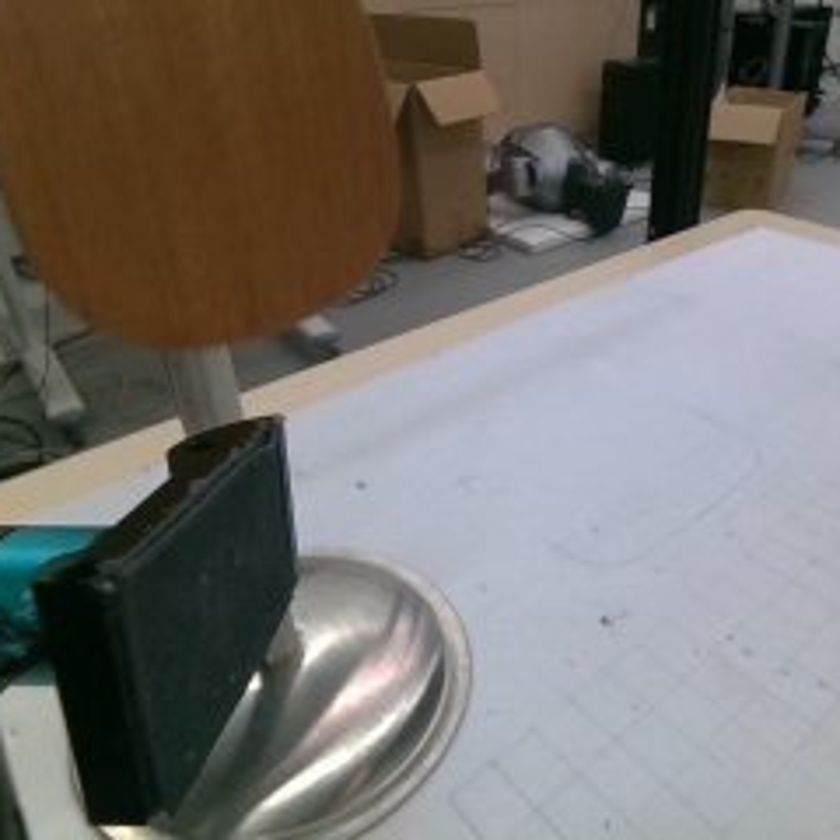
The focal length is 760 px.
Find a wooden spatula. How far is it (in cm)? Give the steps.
Pixel: (190, 134)
Endpoints: (1, 175), (397, 175)
Span in the image = 397 - 1 = 396 px
Actual span ≈ 7.4 cm
Depth = focal length * actual span / span in the image = 760 * 7.4 / 396 = 14.2 cm
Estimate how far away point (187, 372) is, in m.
0.21
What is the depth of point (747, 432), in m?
0.45
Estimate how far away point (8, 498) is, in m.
0.40
